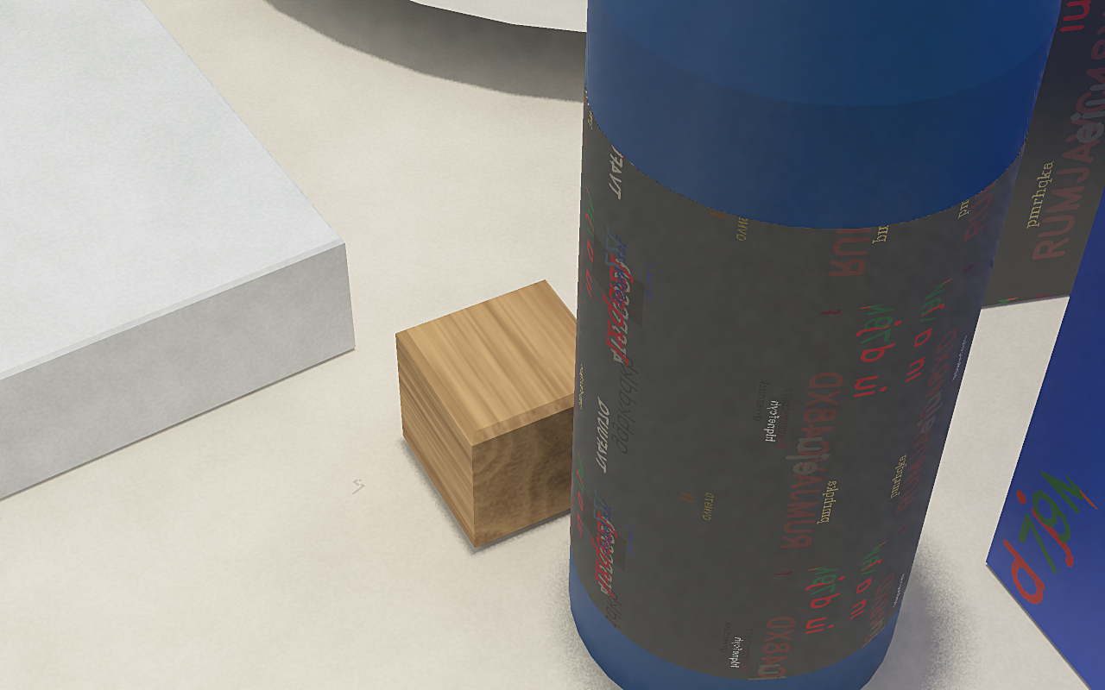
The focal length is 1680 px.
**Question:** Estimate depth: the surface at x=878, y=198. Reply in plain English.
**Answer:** 19.3 centimetres, roughly.

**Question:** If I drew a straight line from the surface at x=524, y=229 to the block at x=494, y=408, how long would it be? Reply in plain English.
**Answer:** Straight line: 8.5 centimetres.

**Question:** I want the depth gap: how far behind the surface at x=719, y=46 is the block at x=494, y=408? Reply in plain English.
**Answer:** Roughly 9.7 centimetres farther from the camera.

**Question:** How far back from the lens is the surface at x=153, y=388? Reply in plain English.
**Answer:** Looks like 30.8 centimetres.

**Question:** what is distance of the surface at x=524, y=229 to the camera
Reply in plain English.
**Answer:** The surface at x=524, y=229 sits about 35.9 centimetres away.

